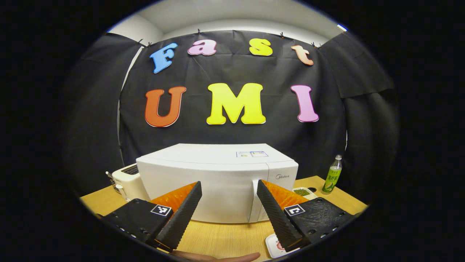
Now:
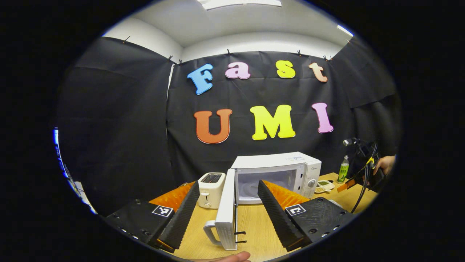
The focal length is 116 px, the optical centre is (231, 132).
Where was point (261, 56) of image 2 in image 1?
[234, 34]
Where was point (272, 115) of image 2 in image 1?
[236, 95]
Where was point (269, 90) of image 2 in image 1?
[236, 67]
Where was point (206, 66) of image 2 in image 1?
[171, 45]
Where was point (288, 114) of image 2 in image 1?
[257, 95]
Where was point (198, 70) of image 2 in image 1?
[162, 50]
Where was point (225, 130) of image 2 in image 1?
[175, 111]
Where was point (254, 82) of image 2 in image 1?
[219, 59]
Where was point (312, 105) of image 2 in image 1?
[291, 87]
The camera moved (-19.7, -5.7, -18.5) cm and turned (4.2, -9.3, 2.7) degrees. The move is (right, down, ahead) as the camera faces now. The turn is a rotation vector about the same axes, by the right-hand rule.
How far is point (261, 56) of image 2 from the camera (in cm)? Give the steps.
Match in image 1: (234, 34)
Lens distortion: too large to triangulate
Depth: about 88.9 cm
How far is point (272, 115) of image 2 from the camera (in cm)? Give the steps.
Match in image 1: (236, 95)
Lens distortion: too large to triangulate
Depth: about 84.6 cm
